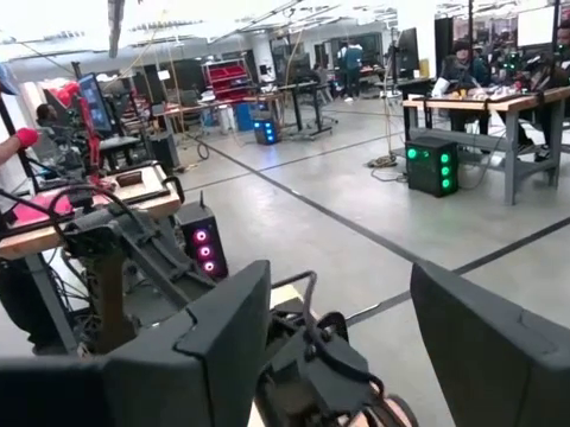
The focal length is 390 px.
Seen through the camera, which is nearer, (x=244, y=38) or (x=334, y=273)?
(x=334, y=273)

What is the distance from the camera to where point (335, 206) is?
371.6 cm

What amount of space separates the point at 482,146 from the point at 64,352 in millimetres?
3370

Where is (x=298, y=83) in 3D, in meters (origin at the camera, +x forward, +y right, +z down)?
(6.275, 0.233, -2.123)

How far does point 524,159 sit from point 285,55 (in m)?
3.97

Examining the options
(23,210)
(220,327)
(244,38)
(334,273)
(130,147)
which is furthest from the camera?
(244,38)

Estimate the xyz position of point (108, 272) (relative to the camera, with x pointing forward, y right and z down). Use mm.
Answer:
(542, -239, 80)

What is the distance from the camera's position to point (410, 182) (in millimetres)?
3816

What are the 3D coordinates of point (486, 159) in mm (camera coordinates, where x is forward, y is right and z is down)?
(3369, 1827, -491)

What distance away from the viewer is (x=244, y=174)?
525.8 centimetres

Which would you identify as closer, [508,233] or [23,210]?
[23,210]

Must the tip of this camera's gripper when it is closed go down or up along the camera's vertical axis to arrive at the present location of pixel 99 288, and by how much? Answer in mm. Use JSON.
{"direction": "down", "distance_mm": 89}

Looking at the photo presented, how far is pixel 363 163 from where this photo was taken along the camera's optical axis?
493.5 cm

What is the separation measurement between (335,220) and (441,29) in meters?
2.30

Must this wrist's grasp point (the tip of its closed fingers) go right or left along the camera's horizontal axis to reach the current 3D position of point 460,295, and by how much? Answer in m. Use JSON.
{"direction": "right", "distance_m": 0.019}

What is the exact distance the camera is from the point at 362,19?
5.85 meters

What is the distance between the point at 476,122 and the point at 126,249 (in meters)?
3.68

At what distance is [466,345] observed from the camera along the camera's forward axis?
7.6 centimetres

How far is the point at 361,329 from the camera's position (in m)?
2.04

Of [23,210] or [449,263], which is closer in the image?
[23,210]

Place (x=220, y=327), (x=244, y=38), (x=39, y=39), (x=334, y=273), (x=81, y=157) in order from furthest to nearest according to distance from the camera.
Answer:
(x=244, y=38)
(x=39, y=39)
(x=334, y=273)
(x=81, y=157)
(x=220, y=327)

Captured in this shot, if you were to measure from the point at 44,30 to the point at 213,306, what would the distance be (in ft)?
19.28

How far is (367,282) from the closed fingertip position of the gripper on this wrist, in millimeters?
2426

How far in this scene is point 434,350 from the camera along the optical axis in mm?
90

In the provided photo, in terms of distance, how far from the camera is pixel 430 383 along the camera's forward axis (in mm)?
1630

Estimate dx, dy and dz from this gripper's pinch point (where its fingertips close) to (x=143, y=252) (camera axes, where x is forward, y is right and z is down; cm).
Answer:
(35.6, -18.3, 2.8)

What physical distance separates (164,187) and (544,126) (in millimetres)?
3166
